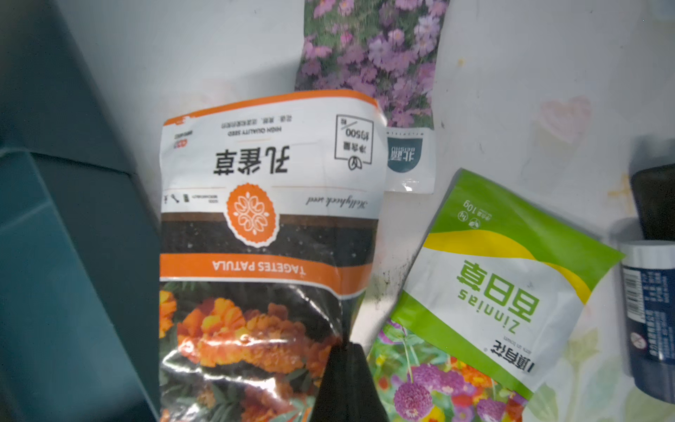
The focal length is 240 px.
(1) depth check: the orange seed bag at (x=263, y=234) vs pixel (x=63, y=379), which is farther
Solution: Pixel (x=63, y=379).
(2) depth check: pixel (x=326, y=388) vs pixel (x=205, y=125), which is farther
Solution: Pixel (x=205, y=125).
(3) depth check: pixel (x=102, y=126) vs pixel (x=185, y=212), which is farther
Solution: Pixel (x=102, y=126).
